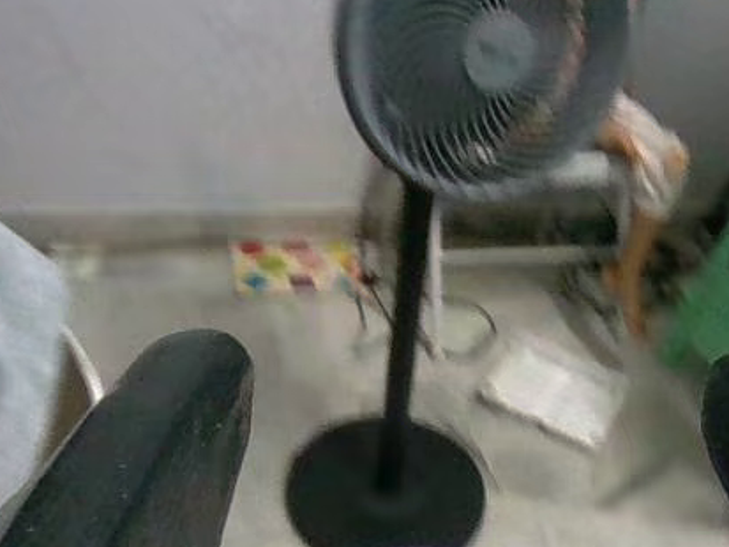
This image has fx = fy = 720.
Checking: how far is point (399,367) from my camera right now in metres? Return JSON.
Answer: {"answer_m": 0.908}
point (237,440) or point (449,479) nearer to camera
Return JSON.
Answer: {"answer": "point (237,440)"}
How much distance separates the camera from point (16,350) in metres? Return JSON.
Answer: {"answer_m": 0.288}
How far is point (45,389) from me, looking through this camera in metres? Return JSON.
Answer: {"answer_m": 0.299}
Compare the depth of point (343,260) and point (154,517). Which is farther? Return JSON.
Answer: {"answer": "point (343,260)"}
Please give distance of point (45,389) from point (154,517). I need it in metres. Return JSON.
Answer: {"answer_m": 0.258}
